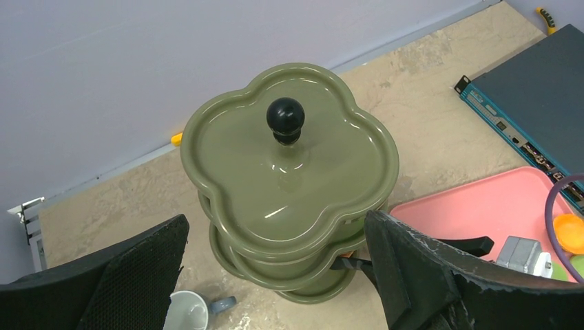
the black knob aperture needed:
0.028 meters
